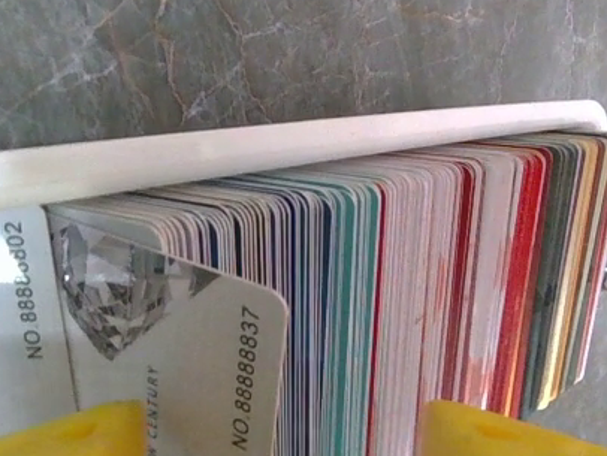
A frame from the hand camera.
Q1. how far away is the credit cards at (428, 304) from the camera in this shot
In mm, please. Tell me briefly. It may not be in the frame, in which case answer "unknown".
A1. About 129 mm.

